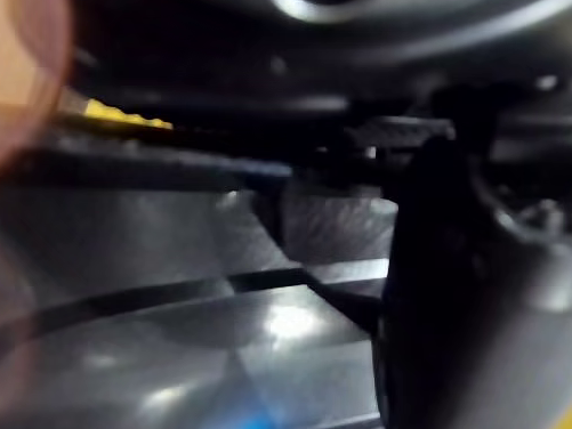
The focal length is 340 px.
Tell me the distance between the camera and the surface at (177, 420). Round it.
=> 11 centimeters
Tell me the distance between the camera and the surface at (163, 324). Round it.
=> 10 centimeters
Tell me the distance between the camera and the surface at (217, 329). Round it.
=> 10 centimeters
Tell me the distance between the camera and the surface at (504, 81). Round it.
=> 5 centimeters
Tell me the distance between the camera and the surface at (1, 286). Round it.
=> 9 centimeters
Tell me the distance between the camera and the surface at (218, 87). Round it.
=> 5 centimeters
What's the depth of the surface at (275, 409) in this frame? Round it.
=> 11 centimeters
